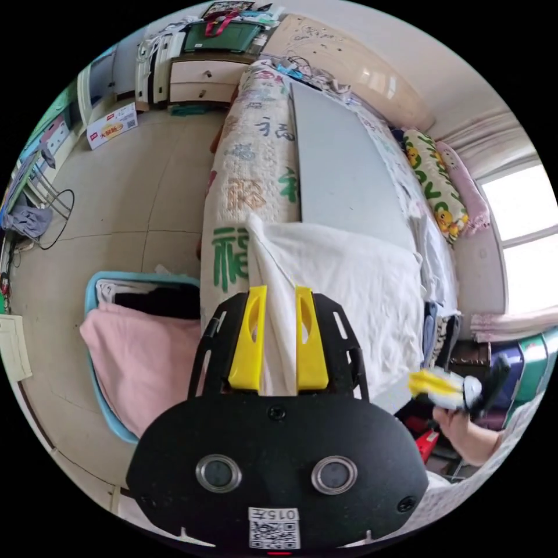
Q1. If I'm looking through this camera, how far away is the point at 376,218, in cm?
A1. I'd estimate 46.7 cm.

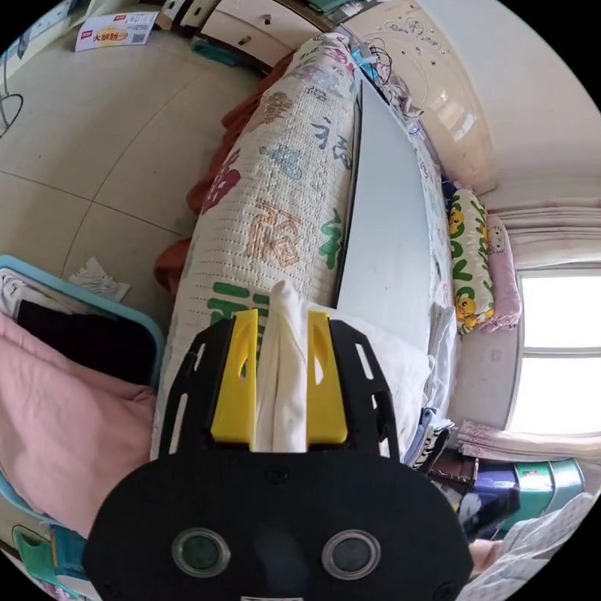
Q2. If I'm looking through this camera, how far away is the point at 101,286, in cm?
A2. I'd estimate 46.4 cm.

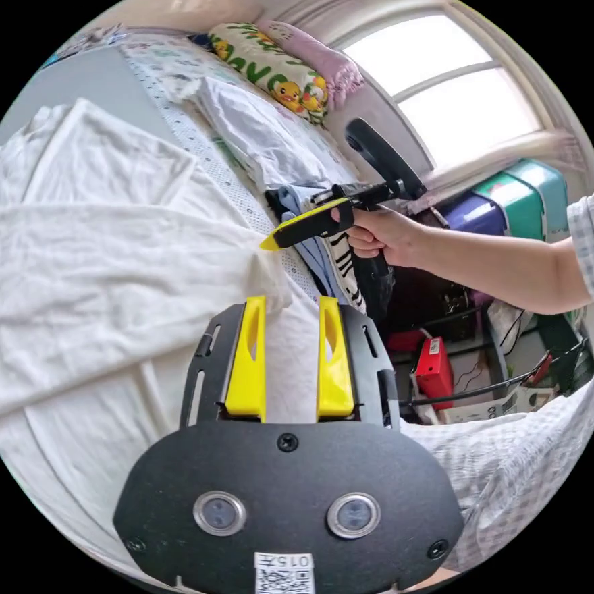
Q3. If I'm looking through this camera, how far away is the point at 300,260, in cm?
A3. I'd estimate 40.5 cm.

